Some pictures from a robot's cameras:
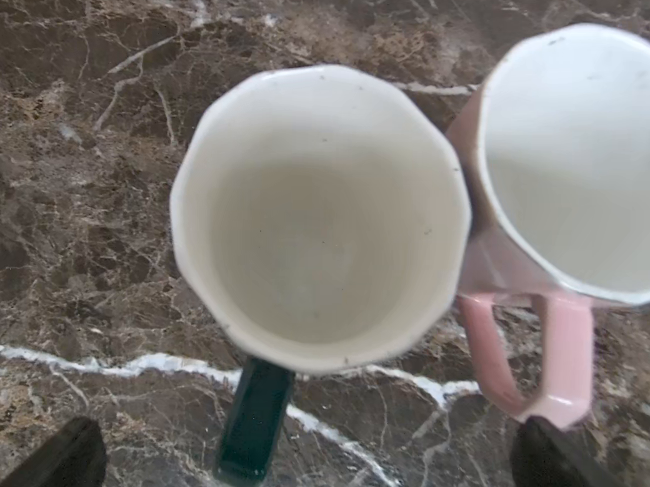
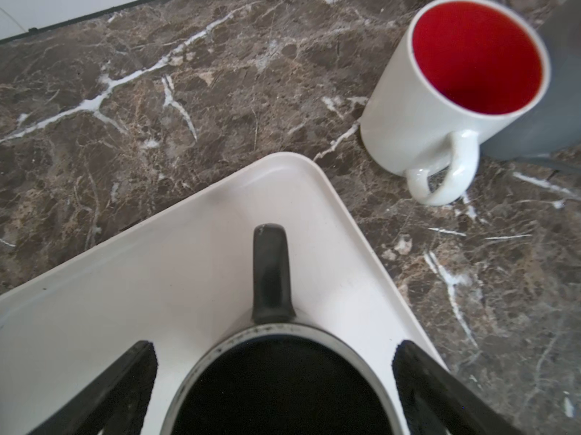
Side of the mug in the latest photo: right.
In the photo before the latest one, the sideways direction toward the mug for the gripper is right.
